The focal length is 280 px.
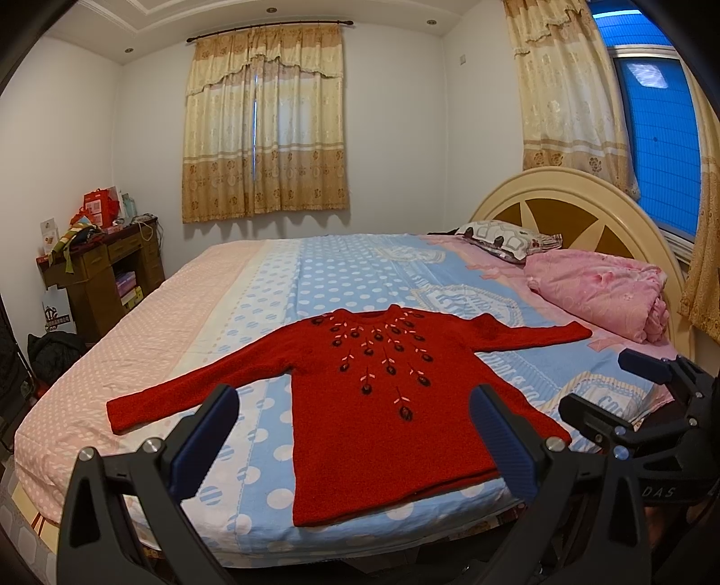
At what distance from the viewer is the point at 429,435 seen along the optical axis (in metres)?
0.326

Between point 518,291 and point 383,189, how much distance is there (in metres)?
1.783

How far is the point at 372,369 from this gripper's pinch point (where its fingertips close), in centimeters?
35.7

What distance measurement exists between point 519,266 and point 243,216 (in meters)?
2.075

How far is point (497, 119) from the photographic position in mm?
1399

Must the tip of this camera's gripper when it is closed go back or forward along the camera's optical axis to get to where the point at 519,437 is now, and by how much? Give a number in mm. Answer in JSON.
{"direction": "back", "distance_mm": 62}

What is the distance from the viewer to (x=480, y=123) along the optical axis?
1606 mm

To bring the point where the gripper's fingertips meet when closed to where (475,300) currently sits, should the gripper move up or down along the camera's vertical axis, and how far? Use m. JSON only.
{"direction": "up", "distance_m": 0.055}

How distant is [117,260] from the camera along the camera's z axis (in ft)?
4.751

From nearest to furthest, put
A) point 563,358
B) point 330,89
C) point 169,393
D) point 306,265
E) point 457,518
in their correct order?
point 457,518
point 169,393
point 563,358
point 306,265
point 330,89

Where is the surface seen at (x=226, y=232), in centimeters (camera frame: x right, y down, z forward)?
(-112.8, -66.3, 221.1)

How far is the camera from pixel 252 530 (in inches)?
8.04

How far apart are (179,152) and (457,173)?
98.20 inches

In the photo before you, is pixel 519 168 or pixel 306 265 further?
pixel 519 168

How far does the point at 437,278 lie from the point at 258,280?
0.630 m

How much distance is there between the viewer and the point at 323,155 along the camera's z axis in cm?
204.3

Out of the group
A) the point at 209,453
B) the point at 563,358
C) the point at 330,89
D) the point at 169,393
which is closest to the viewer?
the point at 209,453

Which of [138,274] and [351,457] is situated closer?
[351,457]

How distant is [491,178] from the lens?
65.14 inches

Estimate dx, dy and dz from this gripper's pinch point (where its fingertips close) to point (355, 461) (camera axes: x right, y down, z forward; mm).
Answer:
(4, 150, 163)

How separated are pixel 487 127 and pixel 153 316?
2.270 meters

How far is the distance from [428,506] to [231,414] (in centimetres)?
24.7

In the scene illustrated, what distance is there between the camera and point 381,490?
0.247m

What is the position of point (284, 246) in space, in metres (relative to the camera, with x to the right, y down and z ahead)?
(-0.353, -0.314, 1.368)

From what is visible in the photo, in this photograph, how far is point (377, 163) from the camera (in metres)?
2.174

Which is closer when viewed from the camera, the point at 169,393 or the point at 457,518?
the point at 457,518

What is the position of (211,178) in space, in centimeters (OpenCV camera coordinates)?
(-120.0, -109.4, 193.2)
